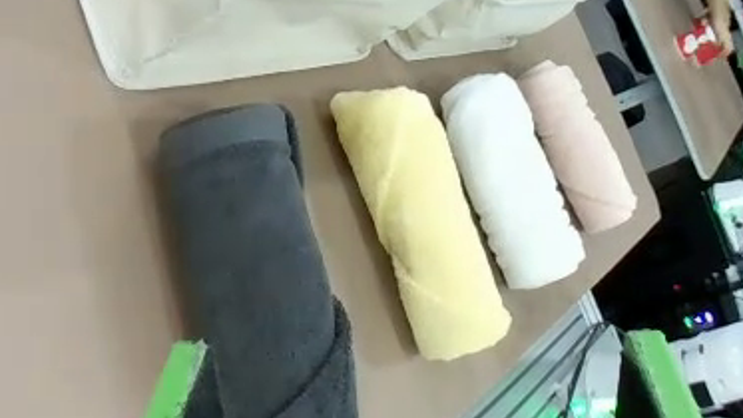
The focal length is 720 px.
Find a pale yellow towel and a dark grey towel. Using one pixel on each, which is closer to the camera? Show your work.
Pale yellow towel: pixel (395, 144), depth ≈ 54.6 cm
Dark grey towel: pixel (261, 303), depth ≈ 38.4 cm
Comparison: 38.4 < 54.6
Closer to the camera: dark grey towel
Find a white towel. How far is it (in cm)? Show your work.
Pixel: (500, 160)
Opposite edges: (469, 78), (550, 281)
Size in the image = √((550 - 469)² + (281 - 78)²) = 219 px
Physical size ≈ 20.7 cm
Distance = focal length · physical size / size in the image = 720 · 20.7 / 219 = 68.1 cm
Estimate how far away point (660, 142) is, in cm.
217.0
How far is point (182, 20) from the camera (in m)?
0.403
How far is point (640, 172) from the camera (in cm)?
113.1
